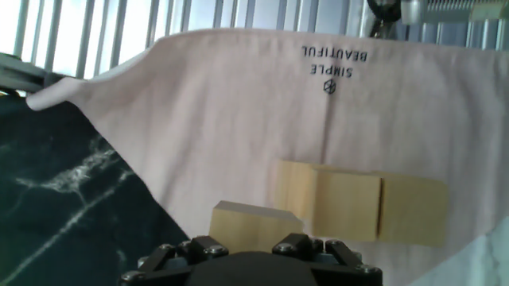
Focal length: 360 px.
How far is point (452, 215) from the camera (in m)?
0.453
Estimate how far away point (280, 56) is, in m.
0.451
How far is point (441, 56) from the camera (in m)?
0.456
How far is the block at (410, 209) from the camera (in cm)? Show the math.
True span ≈ 6.2 cm
Endpoints: (407, 243), (413, 177)
Apparent span = √((413 - 407)² + (243 - 177)²) = 66 px
Depth = focal length · true span / apparent span = 360 · 6.2 / 66 = 33.8 cm
